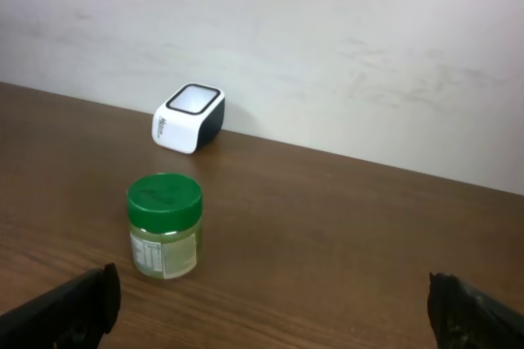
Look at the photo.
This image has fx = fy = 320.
How much is the width of the smooth green lid?
=> Probably around 2.4 inches.
